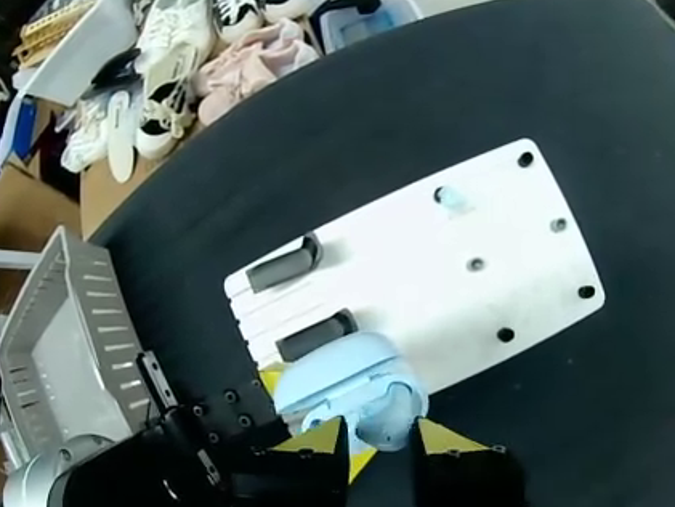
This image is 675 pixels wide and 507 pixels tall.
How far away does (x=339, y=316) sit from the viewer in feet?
0.79

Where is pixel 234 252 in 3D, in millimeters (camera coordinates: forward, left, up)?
(302, 94, 2)

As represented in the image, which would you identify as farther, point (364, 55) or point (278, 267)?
point (364, 55)

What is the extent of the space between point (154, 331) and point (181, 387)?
0.07 meters

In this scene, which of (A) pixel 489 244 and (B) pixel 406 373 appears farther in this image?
(A) pixel 489 244

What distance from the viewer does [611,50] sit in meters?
0.24

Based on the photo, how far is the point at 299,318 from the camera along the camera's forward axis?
273 mm

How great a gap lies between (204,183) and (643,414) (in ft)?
1.63

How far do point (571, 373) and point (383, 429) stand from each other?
0.22 meters

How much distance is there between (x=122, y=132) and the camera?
63.9cm

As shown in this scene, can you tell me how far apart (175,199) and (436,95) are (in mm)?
276

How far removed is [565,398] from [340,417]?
9.37 inches

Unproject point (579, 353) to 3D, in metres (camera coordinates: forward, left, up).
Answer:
(0.224, -0.204, -0.081)

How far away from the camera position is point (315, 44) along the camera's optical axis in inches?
24.17

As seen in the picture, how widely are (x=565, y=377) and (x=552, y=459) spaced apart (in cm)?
8.2

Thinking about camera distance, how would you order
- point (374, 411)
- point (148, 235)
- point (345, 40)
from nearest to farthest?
point (374, 411), point (148, 235), point (345, 40)

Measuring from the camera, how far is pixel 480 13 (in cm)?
27.6

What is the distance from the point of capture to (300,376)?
105mm

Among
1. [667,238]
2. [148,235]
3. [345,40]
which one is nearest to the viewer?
[667,238]

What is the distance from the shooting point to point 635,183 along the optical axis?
0.22 metres

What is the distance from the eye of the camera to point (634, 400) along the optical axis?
20.3 centimetres

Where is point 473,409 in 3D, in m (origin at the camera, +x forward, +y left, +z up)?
(0.240, -0.111, -0.128)

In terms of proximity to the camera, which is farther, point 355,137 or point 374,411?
point 355,137
